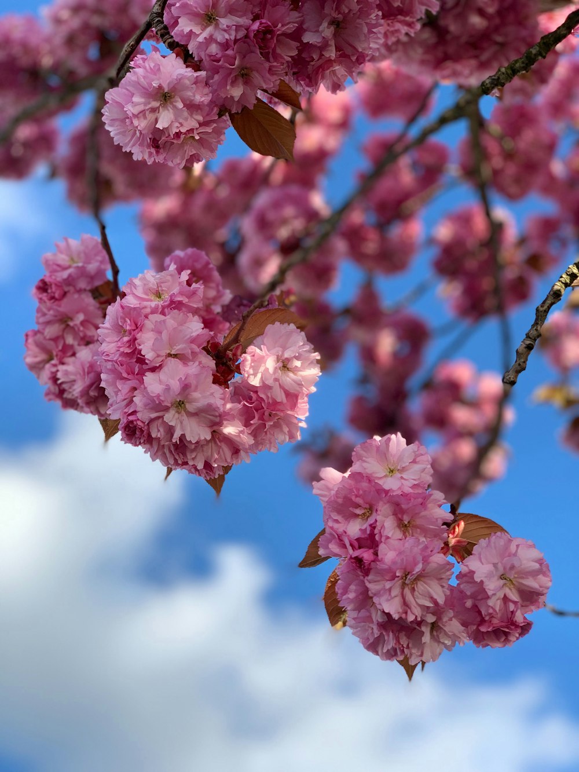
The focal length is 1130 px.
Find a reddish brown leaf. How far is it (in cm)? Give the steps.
Position in the image: (261, 325)
Opposite edges: (223, 340), (296, 313)
Size in the image = √((296 - 223)² + (340 - 313)²) = 78 px
Physical size ≈ 4.5 cm
Depth = focal length × physical size / size in the image = 1130 × 4.5 / 78 = 65.2 cm
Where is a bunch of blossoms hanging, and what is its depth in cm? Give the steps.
Position in the image: (169, 361)
Opposite edges: (35, 293), (303, 419)
Size in the image = √((303 - 35)² + (419 - 293)²) = 296 px
Physical size ≈ 16.6 cm
Depth = focal length × physical size / size in the image = 1130 × 16.6 / 296 = 63.4 cm
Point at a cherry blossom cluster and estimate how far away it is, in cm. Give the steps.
Position in the image: (418, 561)
Opposite edges: (323, 471), (513, 642)
Size in the image = √((513 - 323)² + (642 - 471)²) = 256 px
Physical size ≈ 13.5 cm
Depth = focal length × physical size / size in the image = 1130 × 13.5 / 256 = 59.6 cm
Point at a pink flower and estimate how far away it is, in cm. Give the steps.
Position in the image: (164, 112)
Opposite edges: (121, 83), (215, 147)
Size in the image = √((215 - 121)² + (147 - 83)²) = 114 px
Physical size ≈ 6.5 cm
Depth = focal length × physical size / size in the image = 1130 × 6.5 / 114 = 64.4 cm
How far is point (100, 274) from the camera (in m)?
0.760
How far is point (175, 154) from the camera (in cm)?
66.0
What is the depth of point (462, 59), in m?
0.923
